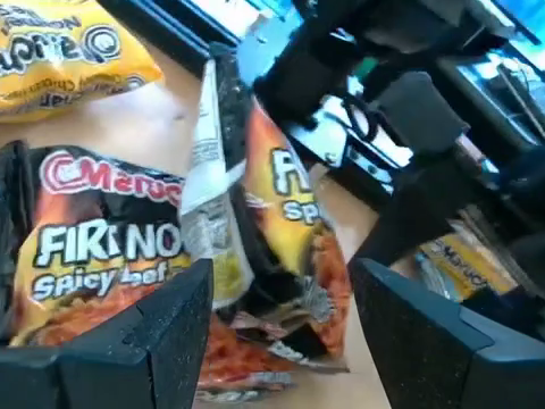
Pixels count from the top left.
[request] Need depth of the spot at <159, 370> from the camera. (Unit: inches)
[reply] 2.4 inches
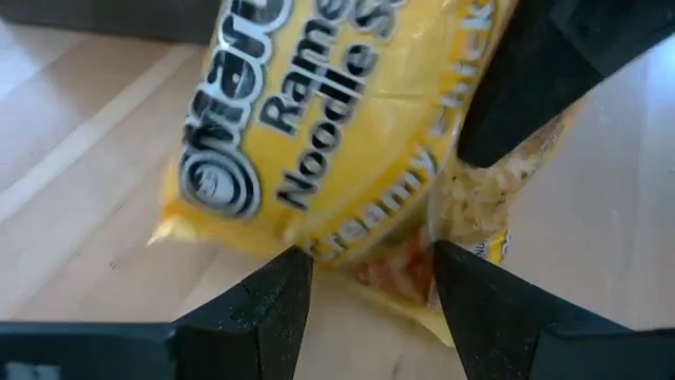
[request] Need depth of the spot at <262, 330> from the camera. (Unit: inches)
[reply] 2.4 inches
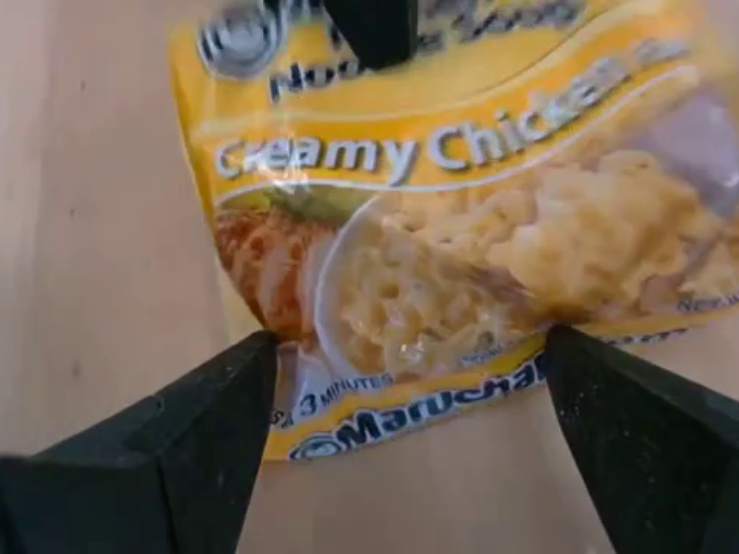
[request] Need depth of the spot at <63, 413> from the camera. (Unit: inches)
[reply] 4.6 inches
